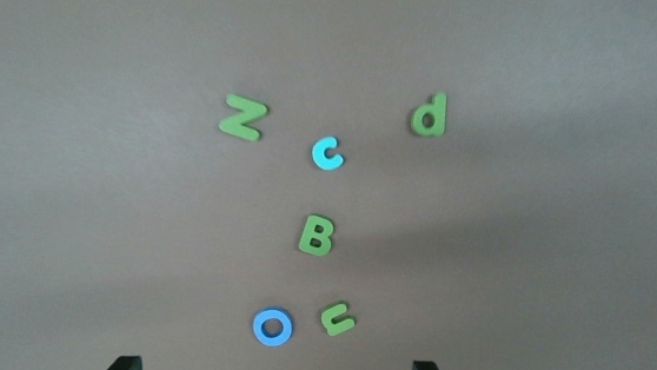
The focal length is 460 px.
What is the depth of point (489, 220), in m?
0.372
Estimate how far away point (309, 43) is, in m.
0.352
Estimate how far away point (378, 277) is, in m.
0.381
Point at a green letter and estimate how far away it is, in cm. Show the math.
Position in the image: (319, 229)
Edge pixels: (312, 254), (323, 218)
Apparent size = √((323 − 312)² + (254 − 218)²) = 38 px
Real size ≈ 3.1 cm
Depth = focal length × real size / apparent size = 460 × 3.1 / 38 = 37.5 cm
